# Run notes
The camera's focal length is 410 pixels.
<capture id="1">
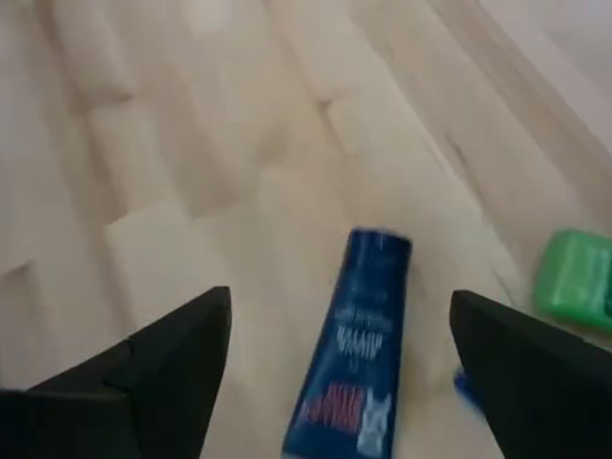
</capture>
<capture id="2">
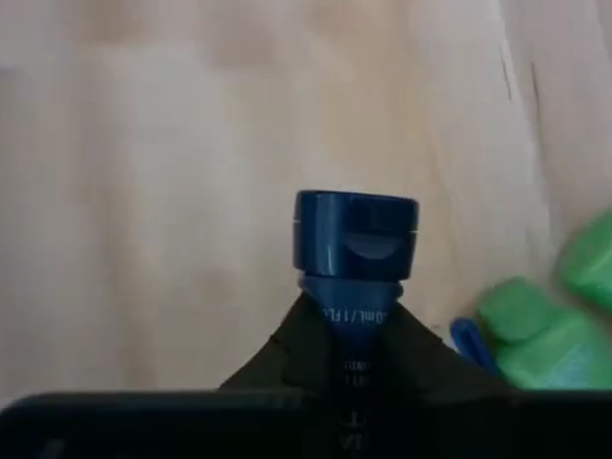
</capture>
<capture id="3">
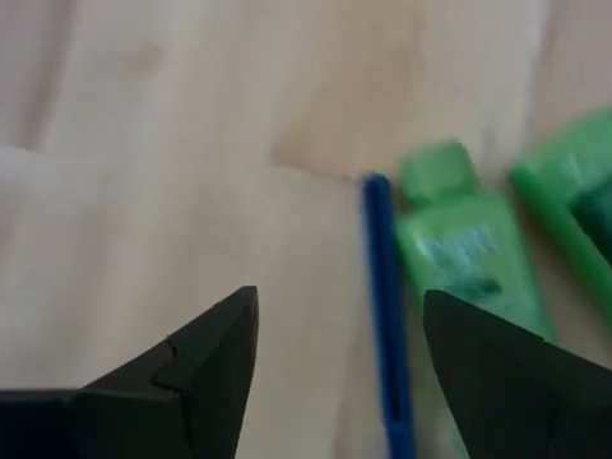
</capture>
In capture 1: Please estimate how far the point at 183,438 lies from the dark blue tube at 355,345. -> 0.105 meters
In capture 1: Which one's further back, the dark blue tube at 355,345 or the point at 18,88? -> the point at 18,88
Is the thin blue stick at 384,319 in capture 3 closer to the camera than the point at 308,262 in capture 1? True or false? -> true
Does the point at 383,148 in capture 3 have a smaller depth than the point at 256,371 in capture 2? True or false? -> false
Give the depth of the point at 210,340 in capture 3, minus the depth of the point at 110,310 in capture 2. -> -0.092 meters
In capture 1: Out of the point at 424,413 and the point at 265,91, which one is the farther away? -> the point at 265,91
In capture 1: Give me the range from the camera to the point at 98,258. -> 0.215 meters
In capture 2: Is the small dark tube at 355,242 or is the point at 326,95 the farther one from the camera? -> the point at 326,95
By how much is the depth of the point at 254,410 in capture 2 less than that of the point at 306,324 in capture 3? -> 0.112 meters
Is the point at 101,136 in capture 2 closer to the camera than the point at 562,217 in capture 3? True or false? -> false
